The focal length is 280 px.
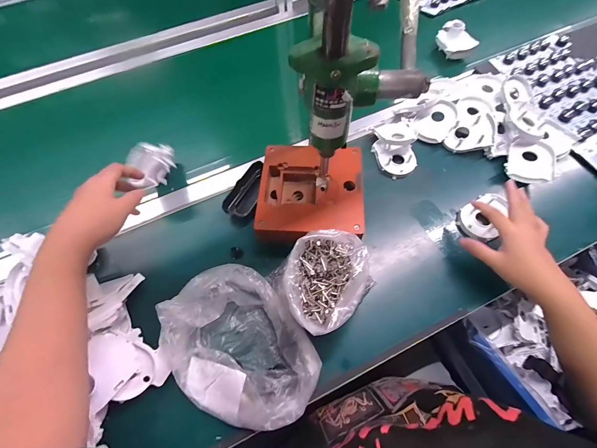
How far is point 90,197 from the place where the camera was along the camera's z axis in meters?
0.295

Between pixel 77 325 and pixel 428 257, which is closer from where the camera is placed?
pixel 77 325

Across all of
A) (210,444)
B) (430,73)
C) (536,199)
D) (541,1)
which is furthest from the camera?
(541,1)

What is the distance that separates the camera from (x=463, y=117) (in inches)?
19.80

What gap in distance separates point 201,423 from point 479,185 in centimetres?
57.5

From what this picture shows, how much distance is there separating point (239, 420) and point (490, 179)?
550mm

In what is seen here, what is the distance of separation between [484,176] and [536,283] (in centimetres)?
24.0

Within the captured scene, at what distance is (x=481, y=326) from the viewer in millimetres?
600

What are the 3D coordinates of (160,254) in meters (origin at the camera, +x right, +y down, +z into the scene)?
(-0.253, 0.056, 0.506)

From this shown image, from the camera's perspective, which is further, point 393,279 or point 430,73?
point 430,73

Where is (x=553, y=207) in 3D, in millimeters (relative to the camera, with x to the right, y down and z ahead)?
(418, -26, 453)

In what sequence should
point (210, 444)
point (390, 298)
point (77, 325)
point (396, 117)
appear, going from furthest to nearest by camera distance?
point (396, 117) > point (390, 298) > point (210, 444) > point (77, 325)

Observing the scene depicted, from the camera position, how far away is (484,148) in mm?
486

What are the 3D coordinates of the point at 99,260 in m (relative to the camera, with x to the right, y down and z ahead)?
(-0.317, 0.058, 0.442)

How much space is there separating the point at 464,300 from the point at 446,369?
0.763 ft

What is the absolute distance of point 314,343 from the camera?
0.361m

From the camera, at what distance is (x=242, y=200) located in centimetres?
47.8

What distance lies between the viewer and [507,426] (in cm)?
20.9

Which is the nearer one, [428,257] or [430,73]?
[428,257]

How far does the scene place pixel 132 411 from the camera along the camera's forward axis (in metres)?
0.343

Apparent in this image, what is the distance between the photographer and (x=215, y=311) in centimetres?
36.7

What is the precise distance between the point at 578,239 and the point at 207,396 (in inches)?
22.87

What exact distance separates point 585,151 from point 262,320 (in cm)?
64.3
